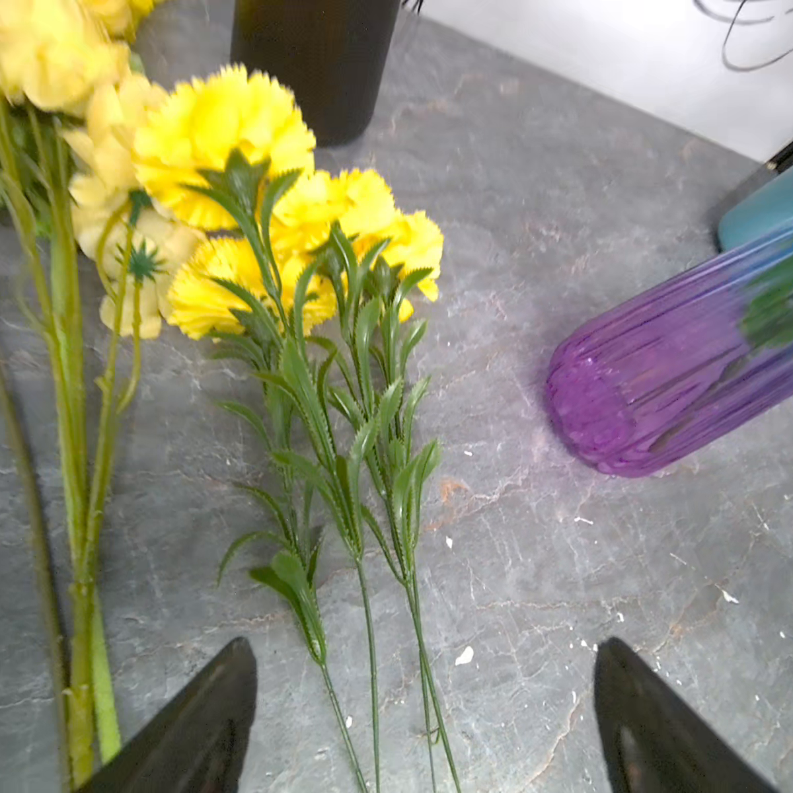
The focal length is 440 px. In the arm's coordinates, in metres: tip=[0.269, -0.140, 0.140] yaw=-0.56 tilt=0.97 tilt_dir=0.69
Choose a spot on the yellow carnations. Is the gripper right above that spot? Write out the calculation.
Yellow carnations: pixel (238, 137)
Where the gripper would land: (313, 634)
Error right in the picture ≈ -0.062 m
Error up in the picture ≈ 0.161 m
Picture right, in the arm's axes = (cos(yaw), sin(yaw)) = (cos(-0.56), sin(-0.56)) = (0.847, -0.531)
Picture up, in the arm's axes = (-sin(yaw), cos(yaw)) = (0.531, 0.847)
Move = error right * picture right + error up * picture up = -0.062 * (0.847, -0.531) + 0.161 * (0.531, 0.847) = (0.033, 0.169) m
Goal = tip + move = (0.269, -0.140) + (0.033, 0.169) = (0.302, 0.029) m
Length of the move = sqrt(0.033^2 + 0.169^2) = 0.172 m
Lined up (within 0.02 m)? 0.172 >= 0.02, so no
